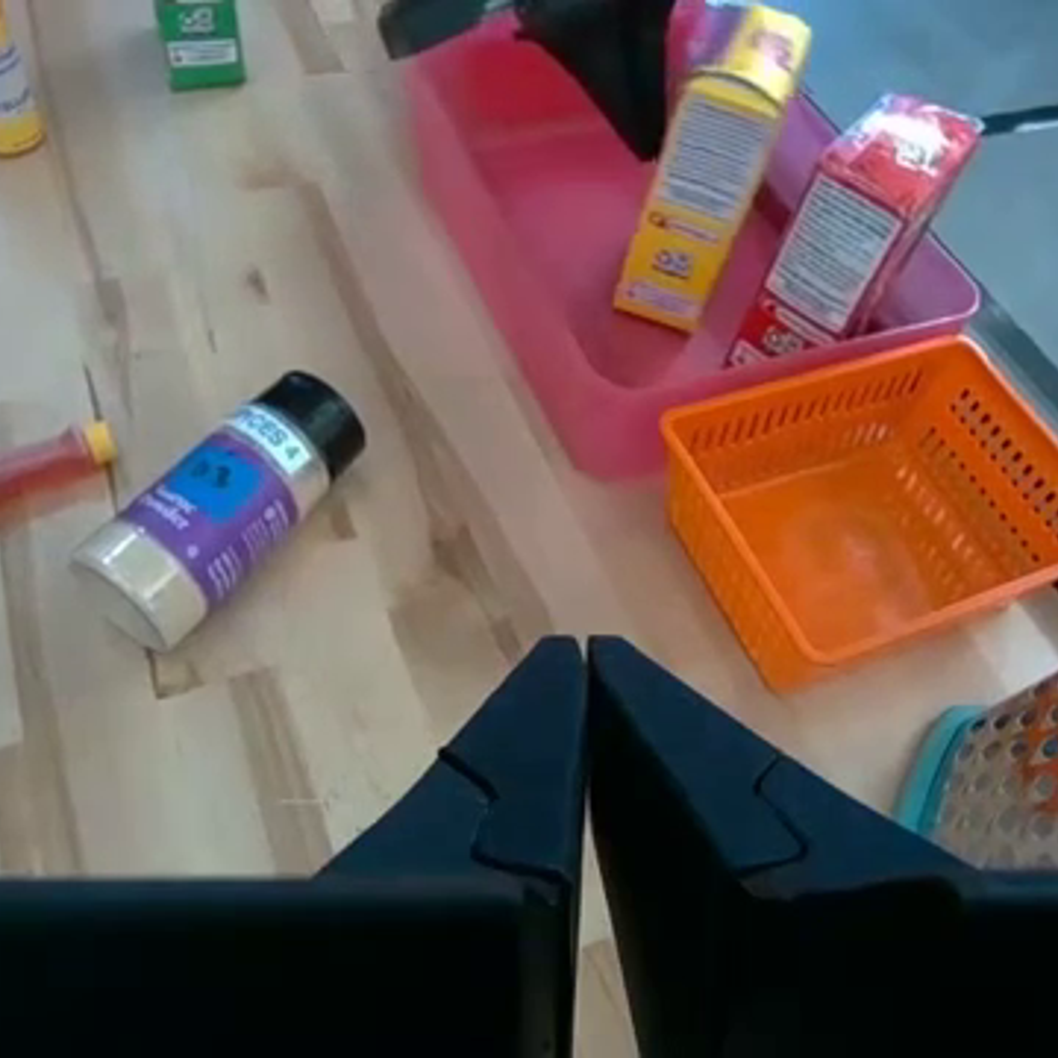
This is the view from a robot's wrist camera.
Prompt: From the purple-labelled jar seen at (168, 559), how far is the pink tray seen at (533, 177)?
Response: 31.7 centimetres.

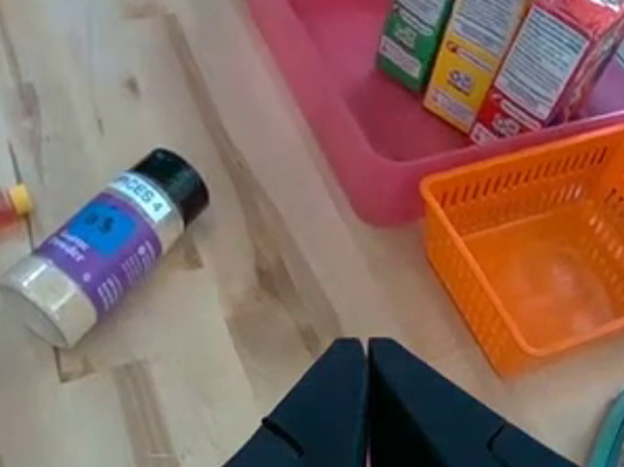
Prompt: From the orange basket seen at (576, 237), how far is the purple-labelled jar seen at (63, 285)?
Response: 30.2 centimetres.

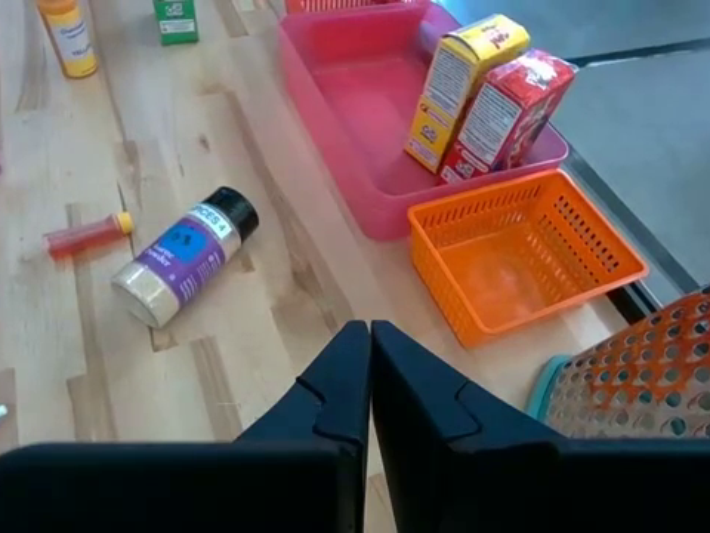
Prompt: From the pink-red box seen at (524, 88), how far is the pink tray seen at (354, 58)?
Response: 24.8 centimetres.

